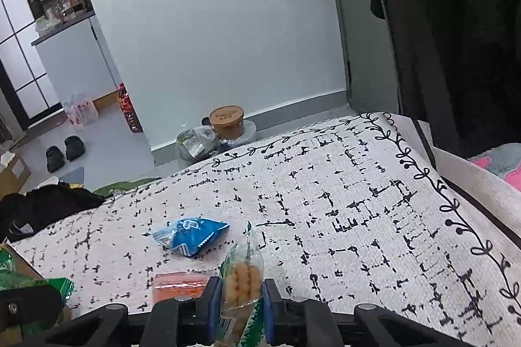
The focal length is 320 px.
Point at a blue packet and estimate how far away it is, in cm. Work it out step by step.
Location: (185, 235)
Edges: (166, 248), (217, 221)
Size in the image = sqrt((217 - 166)^2 + (248 - 221)^2) = 58 px
True size ≈ 5.1 cm
Distance from the camera = focal length * true size / size in the image = 320 * 5.1 / 58 = 28.1 cm
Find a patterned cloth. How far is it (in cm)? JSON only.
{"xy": [355, 218], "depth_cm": 26.2}
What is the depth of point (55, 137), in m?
2.177
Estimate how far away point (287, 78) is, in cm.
129.8
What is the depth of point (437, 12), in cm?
20.3
